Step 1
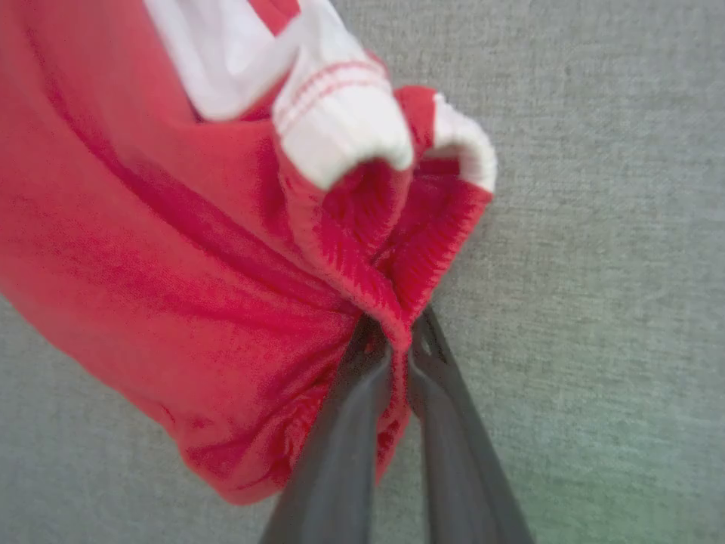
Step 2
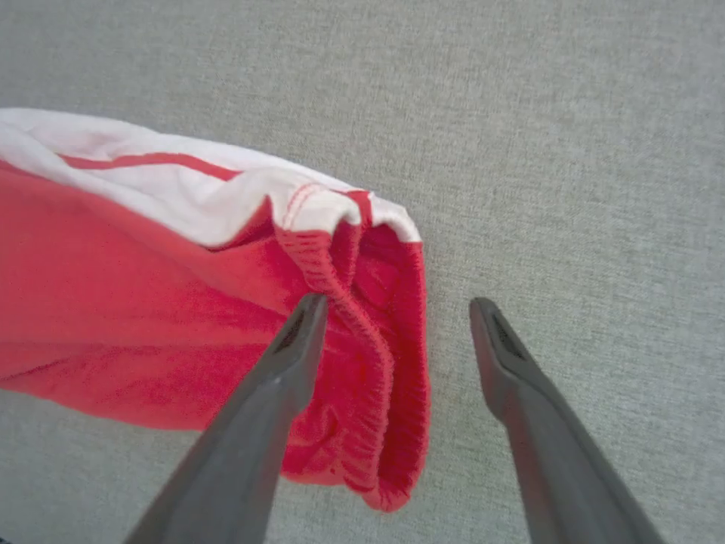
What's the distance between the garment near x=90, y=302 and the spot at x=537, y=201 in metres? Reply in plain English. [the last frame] A string stretched from the garment near x=90, y=302 to the spot at x=537, y=201 would measure 0.180m.
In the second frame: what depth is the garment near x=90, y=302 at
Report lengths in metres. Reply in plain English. The garment near x=90, y=302 is at a depth of 0.153m.
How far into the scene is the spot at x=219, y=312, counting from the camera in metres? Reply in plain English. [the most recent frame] From the lens, the spot at x=219, y=312 is about 0.142m away.
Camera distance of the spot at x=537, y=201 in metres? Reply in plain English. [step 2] Measured from the camera, the spot at x=537, y=201 is 0.138m away.
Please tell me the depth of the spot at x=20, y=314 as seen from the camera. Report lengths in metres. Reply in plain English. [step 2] Seen from the camera, the spot at x=20, y=314 lies at a depth of 0.156m.
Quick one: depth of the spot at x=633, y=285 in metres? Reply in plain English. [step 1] Looking through the camera, the spot at x=633, y=285 is about 0.079m away.
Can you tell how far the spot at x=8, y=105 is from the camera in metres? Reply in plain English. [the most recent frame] The range from the camera to the spot at x=8, y=105 is 0.203m.
